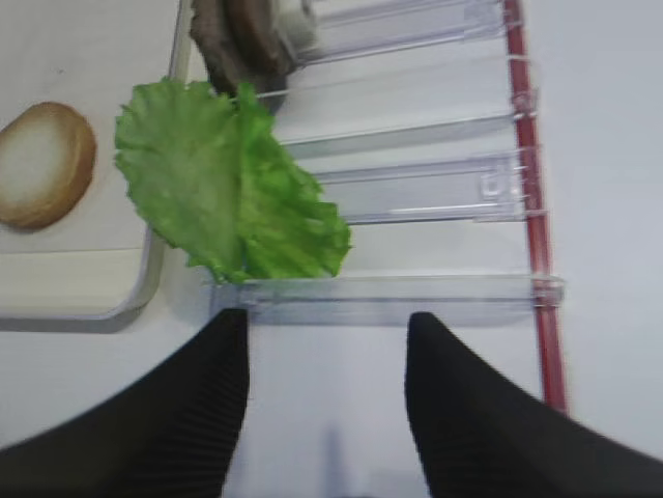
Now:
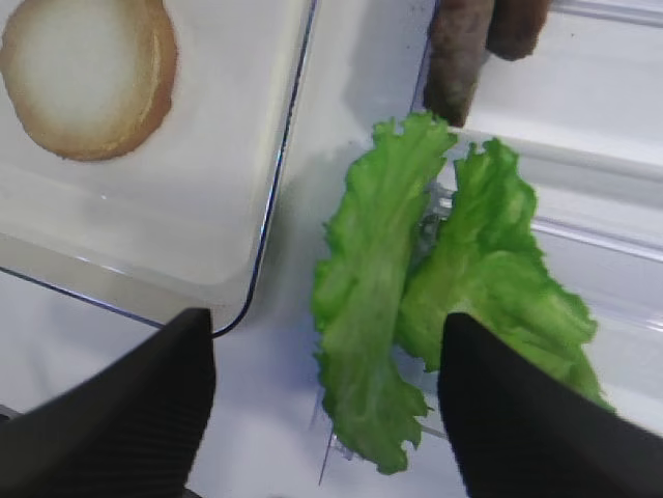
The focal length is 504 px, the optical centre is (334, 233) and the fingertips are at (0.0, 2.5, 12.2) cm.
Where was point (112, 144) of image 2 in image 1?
[49, 205]
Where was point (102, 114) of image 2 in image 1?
[40, 188]
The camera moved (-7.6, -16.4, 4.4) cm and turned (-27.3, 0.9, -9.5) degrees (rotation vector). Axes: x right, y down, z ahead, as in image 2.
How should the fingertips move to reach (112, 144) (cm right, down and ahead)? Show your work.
Same point in image 1: (49, 205)
Lens distortion: small
Corrected for the turn = (49, 205) rotated by (27.3, -0.9, 9.5) degrees = (16, -126)
Parallax in y = -126 - 144 = -270 px
Pixels from centre = -126 - 233 = -359 px
Depth = (focal length * move down - pixels from centre * move ahead) / parallax = (504 * (-16.4) - (-359) * 4.4) / (-270) = (-8265.6 - (-1579.6)) / (-270) = -6686 / (-270) = 24.8 cm
Right of the camera = (x - centre x) * depth / focal length = (112 - 334) * 24.8 / 504 = -10.9 cm
Down from the camera = (y - centre y) * depth / focal length = (144 - 233) * 24.8 / 504 = -4.4 cm
From the fingertips = (right, down, depth) - fingertips = (-10.9, -4.4, 24.8) - (0.0, 2.5, 12.2) = (-10.9, -6.9, 12.6) cm
Between the fingers? no
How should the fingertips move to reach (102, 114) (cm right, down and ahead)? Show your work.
Same point in image 1: (40, 188)
Lens distortion: small
Corrected for the turn = (40, 188) rotated by (27.3, -0.9, 9.5) degrees = (2, -154)
Parallax in y = -154 - 114 = -268 px
Pixels from centre = -154 - 233 = -387 px
Depth = (focal length * move down - pixels from centre * move ahead) / parallax = (504 * (-16.4) - (-387) * 4.4) / (-268) = (-8265.6 - (-1702.8)) / (-268) = -6562.8 / (-268) = 24.5 cm
Right of the camera = (x - centre x) * depth / focal length = (102 - 334) * 24.5 / 504 = -11.3 cm
Down from the camera = (y - centre y) * depth / focal length = (114 - 233) * 24.5 / 504 = -5.8 cm
From the fingertips = (right, down, depth) - fingertips = (-11.3, -5.8, 24.5) - (0.0, 2.5, 12.2) = (-11.3, -8.3, 12.3) cm
Between the fingers? no
